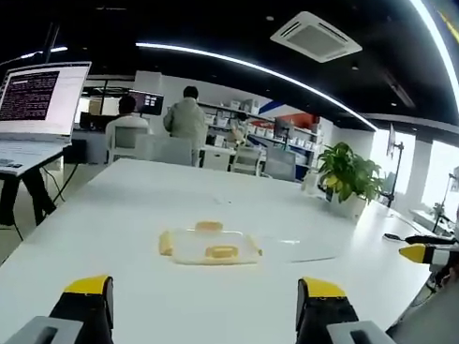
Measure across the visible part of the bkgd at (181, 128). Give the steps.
Actual span ≈ 53.0 cm
Endpoints: (168, 132), (205, 122)
Apparent span = √((205 - 168)² + (132 - 122)²) = 38 px
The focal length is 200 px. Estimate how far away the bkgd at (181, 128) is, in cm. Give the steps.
Distance = focal length × actual span / apparent span = 200 × 53.0 / 38 = 278.9 cm
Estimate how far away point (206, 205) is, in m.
0.625
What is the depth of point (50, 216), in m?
0.351
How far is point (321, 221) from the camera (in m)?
0.653
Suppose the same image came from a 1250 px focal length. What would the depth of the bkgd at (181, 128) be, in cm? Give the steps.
Distance = focal length × actual span / apparent span = 1250 × 53.0 / 38 = 1743.4 cm
